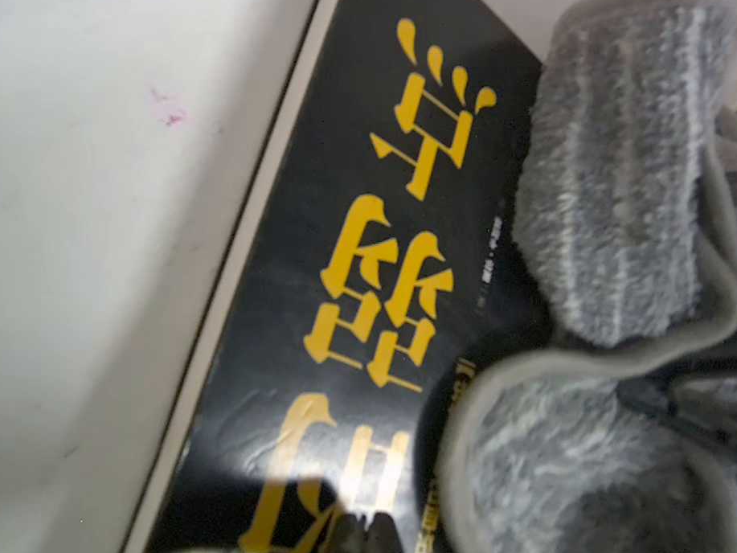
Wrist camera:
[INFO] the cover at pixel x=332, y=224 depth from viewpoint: 10.0 cm.
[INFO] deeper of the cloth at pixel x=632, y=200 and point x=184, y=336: The cloth at pixel x=632, y=200.
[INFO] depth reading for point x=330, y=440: 9.9 cm.
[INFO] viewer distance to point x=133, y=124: 8.4 cm.
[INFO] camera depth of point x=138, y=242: 8.5 cm.
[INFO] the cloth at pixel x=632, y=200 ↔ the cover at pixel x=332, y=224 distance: 6.3 cm.
